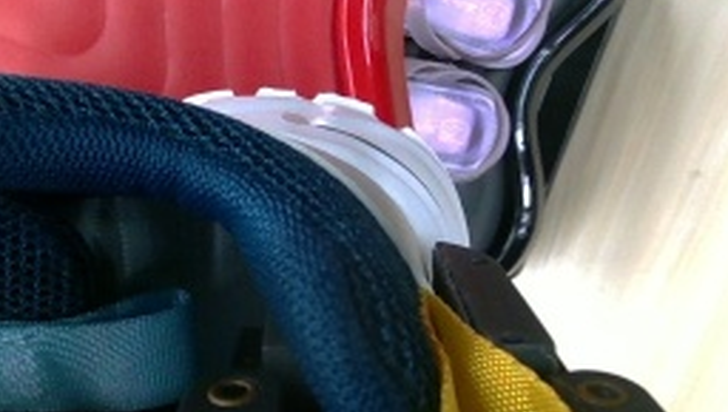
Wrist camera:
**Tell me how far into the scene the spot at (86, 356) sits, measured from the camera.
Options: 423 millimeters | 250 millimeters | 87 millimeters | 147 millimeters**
87 millimeters

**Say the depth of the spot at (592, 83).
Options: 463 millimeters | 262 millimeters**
463 millimeters

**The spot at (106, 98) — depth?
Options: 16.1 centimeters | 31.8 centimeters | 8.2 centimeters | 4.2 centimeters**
8.2 centimeters

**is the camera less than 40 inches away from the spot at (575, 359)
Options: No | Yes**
Yes

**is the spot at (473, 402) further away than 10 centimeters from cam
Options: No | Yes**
No

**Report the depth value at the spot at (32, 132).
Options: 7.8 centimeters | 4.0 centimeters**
7.8 centimeters

